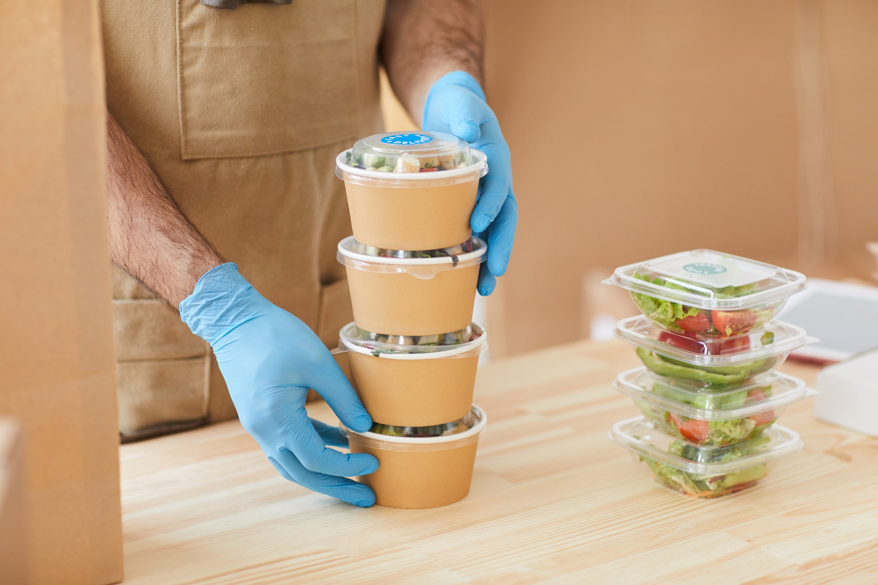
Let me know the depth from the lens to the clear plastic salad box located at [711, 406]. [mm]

978 mm.

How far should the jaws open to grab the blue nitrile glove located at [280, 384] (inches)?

That'd be about 3.3 in.

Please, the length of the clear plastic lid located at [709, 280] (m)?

Approximately 0.155 m.

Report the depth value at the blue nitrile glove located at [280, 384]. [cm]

Approximately 96.3 cm.

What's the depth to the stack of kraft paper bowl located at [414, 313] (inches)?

Estimated at 37.7 in.

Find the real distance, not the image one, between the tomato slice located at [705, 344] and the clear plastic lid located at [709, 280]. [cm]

That's roughly 4.8 cm.

